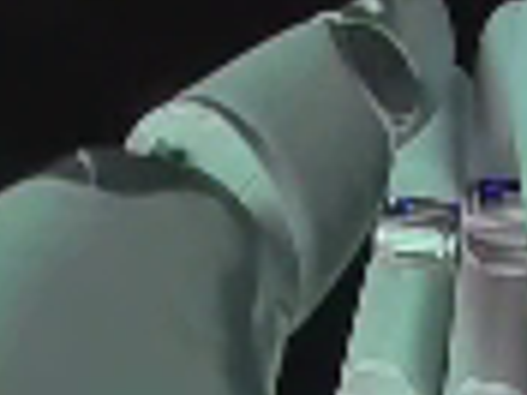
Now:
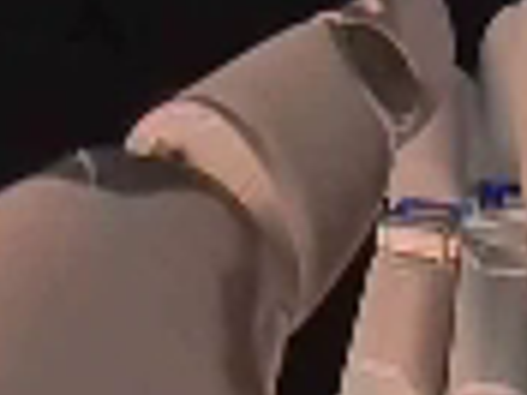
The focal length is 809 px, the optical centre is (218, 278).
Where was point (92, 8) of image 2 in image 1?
out of view
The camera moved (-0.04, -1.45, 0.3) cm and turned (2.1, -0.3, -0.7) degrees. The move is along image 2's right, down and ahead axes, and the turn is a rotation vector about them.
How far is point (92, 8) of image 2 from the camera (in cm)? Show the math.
Match in image 1: out of view, so can't triangulate
Depth ≈ 71.4 cm
